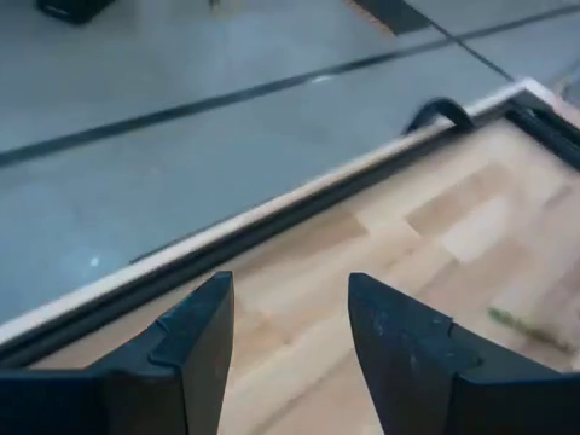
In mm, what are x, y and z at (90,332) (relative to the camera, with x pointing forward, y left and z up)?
(305, 164, -95)

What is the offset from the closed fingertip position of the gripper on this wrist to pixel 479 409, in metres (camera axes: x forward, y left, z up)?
(-0.054, -0.025, -0.006)

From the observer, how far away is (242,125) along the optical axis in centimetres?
180.7

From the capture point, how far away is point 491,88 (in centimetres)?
256.8

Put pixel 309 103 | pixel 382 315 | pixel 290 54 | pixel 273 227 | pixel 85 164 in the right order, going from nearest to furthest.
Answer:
pixel 382 315 < pixel 273 227 < pixel 85 164 < pixel 309 103 < pixel 290 54

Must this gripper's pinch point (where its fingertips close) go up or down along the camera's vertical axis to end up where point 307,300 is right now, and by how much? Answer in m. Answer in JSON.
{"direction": "down", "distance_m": 0.059}

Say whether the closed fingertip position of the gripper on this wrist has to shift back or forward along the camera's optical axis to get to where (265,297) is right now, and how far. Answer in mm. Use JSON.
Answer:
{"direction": "forward", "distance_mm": 256}

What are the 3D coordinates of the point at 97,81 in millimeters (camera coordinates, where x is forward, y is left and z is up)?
(1751, 898, 634)

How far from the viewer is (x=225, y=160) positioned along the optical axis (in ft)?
5.405

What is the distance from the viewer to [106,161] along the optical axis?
148.7 cm

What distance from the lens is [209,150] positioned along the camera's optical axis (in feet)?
5.446

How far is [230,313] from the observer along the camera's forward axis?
9.1cm

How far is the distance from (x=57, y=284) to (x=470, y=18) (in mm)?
3400

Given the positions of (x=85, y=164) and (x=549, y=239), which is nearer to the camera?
(x=549, y=239)

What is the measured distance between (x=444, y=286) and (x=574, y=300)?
0.536 ft

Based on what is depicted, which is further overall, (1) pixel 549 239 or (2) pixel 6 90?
(2) pixel 6 90

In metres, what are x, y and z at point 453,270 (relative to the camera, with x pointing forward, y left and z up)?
(0.447, -0.180, -0.058)

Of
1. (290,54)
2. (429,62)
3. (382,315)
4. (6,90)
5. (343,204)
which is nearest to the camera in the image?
(382,315)

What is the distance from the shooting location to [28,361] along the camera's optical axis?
0.909ft

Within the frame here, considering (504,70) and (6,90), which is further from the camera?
(504,70)

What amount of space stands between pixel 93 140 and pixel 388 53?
1887 mm

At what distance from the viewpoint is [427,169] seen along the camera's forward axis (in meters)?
0.543

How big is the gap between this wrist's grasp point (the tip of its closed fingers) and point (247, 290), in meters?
0.264

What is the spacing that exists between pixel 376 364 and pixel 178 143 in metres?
1.665

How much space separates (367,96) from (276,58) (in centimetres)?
55.6

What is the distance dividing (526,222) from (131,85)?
69.44 inches

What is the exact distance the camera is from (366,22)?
2.735 m
